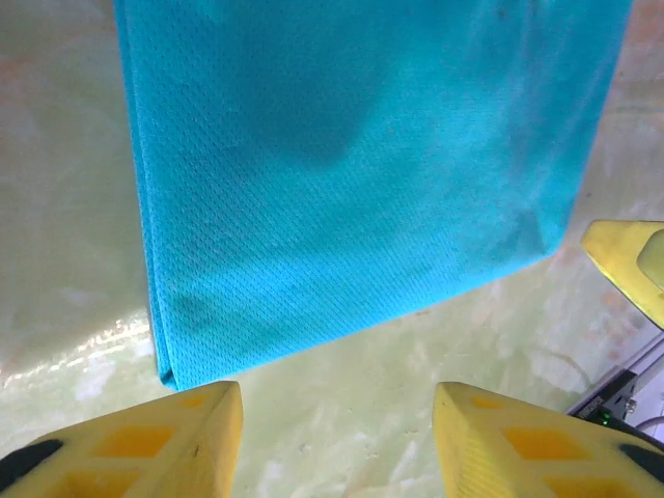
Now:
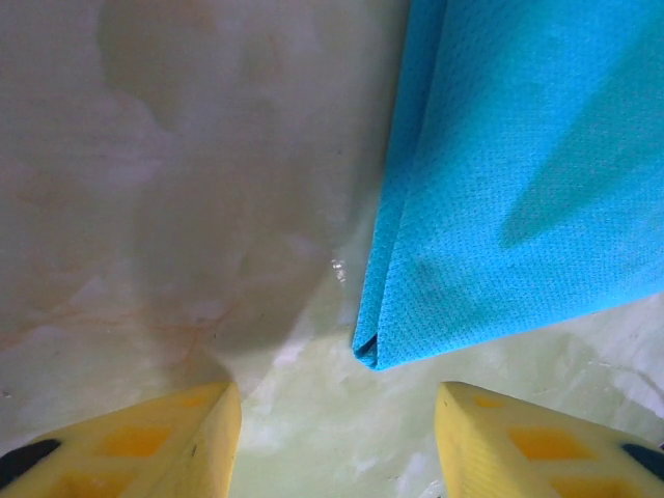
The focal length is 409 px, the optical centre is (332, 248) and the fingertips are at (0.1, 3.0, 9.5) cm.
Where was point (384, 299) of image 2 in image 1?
[164, 331]
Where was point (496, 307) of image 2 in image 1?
[290, 323]
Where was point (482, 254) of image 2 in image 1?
[256, 281]
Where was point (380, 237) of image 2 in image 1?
[150, 280]
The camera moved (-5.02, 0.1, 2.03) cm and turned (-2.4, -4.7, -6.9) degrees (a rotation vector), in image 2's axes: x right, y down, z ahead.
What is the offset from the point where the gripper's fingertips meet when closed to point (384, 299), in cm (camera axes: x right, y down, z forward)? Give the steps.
In image 1: (164, 331)
Lens distortion: small
Corrected for the turn = (164, 331) rotated by (2.4, 4.7, 6.9) degrees = (196, 293)
Disparity in x = 196 - 384 = -188 px
Pixels from centre = 196 - 332 = -136 px
Depth = (focal length * move right - pixels from centre * move ahead) / disparity = (409 * (-5.02) - (-136) * 2.03) / (-188) = (-2053.18 - (-276.08)) / (-188) = -1777.1 / (-188) = 9.5 cm
Right of the camera = (x - centre x) * depth / focal length = (384 - 332) * 9.5 / 409 = 1.2 cm
Down from the camera = (y - centre y) * depth / focal length = (299 - 248) * 9.5 / 409 = 1.2 cm
Offset = (right, down, depth) - fingertips = (1.2, 1.2, 9.5) - (0.1, 3.0, 9.5) = (1.1, -1.8, 0.0) cm
If I closed now, would that point be between the fingertips? maybe
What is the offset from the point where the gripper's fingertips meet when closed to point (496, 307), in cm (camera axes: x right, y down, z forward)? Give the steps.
In image 1: (290, 323)
Lens distortion: small
Corrected for the turn = (290, 323) rotated by (2.4, 4.7, 6.9) degrees = (316, 302)
Disparity in x = 316 - 496 = -180 px
Pixels from centre = 316 - 332 = -16 px
Depth = (focal length * move right - pixels from centre * move ahead) / disparity = (409 * (-5.02) - (-16) * 2.03) / (-180) = (-2053.18 - (-32.48)) / (-180) = -2020.7 / (-180) = 11.2 cm
Right of the camera = (x - centre x) * depth / focal length = (496 - 332) * 11.2 / 409 = 4.5 cm
Down from the camera = (y - centre y) * depth / focal length = (307 - 248) * 11.2 / 409 = 1.6 cm
Offset = (right, down, depth) - fingertips = (4.5, 1.6, 11.2) - (0.1, 3.0, 9.5) = (4.4, -1.4, 1.7) cm
If I closed now, would that point be between the fingertips? no
